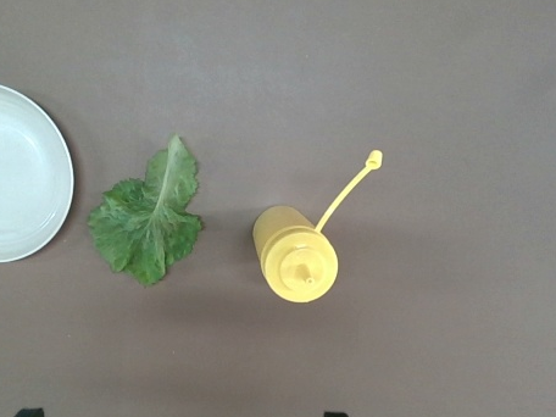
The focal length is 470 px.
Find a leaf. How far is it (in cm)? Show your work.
Position in the image: (142, 228)
Edges: (105, 259), (196, 182)
Span in pixels = sqrt((196 - 105)^2 + (259 - 182)^2) = 119 px
Physical span: about 14.0 cm
Depth = focal length * physical span / span in pixels = 470 * 14.0 / 119 = 55.3 cm
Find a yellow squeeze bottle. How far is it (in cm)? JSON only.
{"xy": [299, 262], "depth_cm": 38.6}
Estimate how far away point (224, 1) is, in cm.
49.8
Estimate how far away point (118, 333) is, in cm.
58.6
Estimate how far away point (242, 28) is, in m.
0.504
